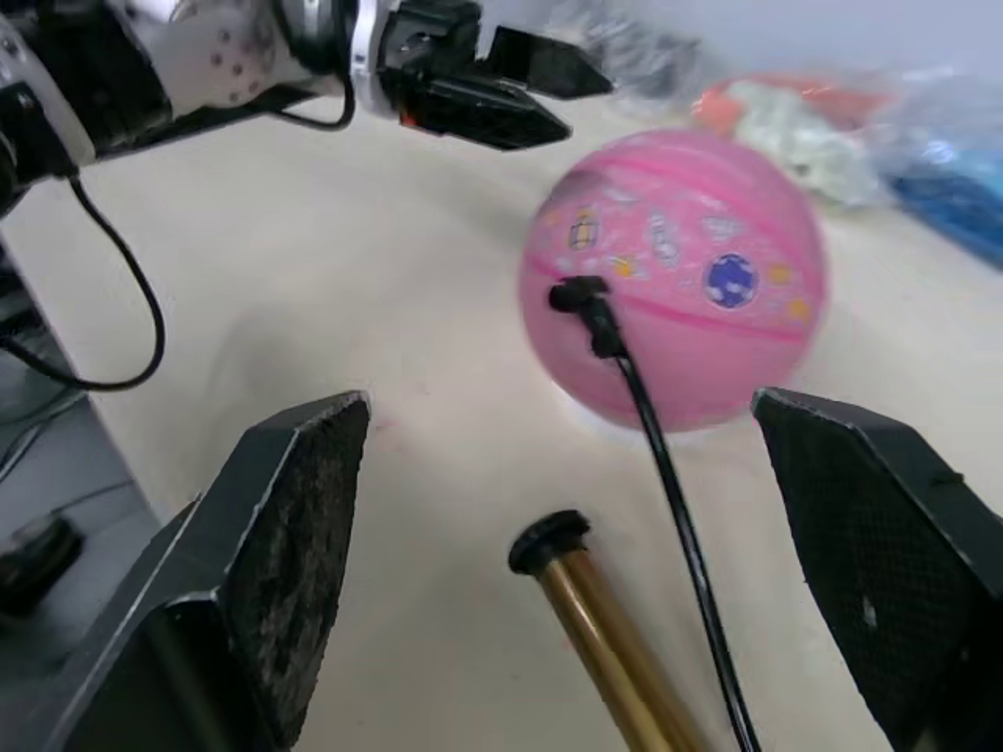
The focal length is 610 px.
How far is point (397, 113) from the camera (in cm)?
30.8
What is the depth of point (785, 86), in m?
0.688
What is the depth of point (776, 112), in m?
0.608
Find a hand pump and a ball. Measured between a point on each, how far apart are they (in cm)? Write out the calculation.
Hand pump: pixel (604, 627), depth ≈ 27.1 cm
Ball: pixel (690, 274), depth ≈ 27.4 cm
Difference in the image plane ≈ 16.3 cm
Depth difference = 27.4 - 27.1 = 0.3 cm
Distance = sqrt(difference in the image plane^2 + depth difference^2) = sqrt(16.3^2 + 0.3^2) = 16.3 cm
